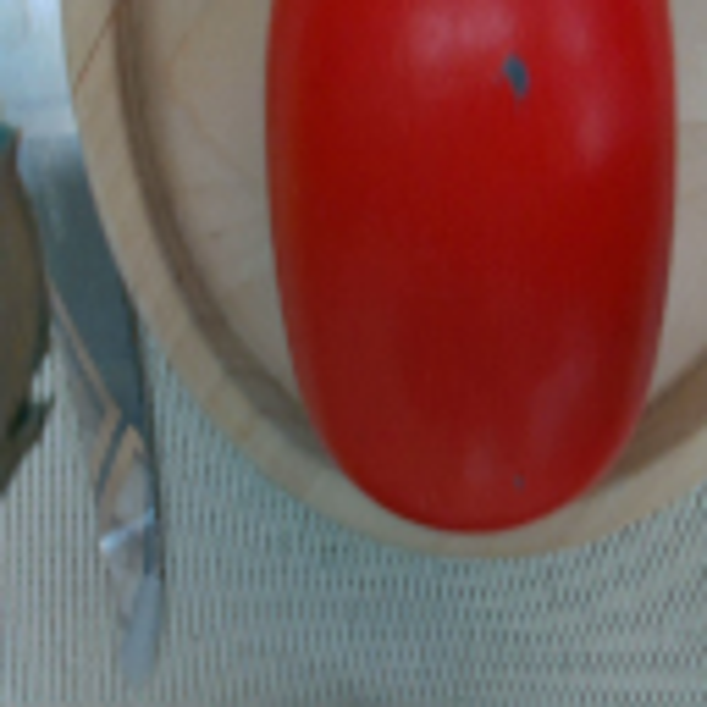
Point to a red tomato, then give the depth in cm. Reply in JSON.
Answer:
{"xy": [472, 251], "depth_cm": 7.8}

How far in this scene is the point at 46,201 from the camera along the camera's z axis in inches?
5.51

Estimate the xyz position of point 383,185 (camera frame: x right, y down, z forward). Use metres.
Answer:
(0.004, -0.015, 0.079)

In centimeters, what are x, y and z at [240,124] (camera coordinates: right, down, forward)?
(-2.2, -3.4, 13.1)

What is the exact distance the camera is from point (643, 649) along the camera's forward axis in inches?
7.22

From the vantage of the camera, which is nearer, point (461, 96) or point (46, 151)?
point (461, 96)

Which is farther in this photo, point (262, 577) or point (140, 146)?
point (262, 577)

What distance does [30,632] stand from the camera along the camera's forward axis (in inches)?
6.97

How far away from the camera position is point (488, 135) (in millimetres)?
73

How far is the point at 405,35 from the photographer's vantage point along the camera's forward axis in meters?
0.073

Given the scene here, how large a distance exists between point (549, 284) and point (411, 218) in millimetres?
17

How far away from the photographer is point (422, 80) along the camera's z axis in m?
0.074

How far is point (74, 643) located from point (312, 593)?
0.063 meters

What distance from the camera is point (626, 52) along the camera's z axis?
73 millimetres

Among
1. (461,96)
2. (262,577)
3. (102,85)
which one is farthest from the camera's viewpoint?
(262,577)

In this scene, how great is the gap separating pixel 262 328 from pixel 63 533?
0.225 feet

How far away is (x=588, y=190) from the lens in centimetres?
7.5
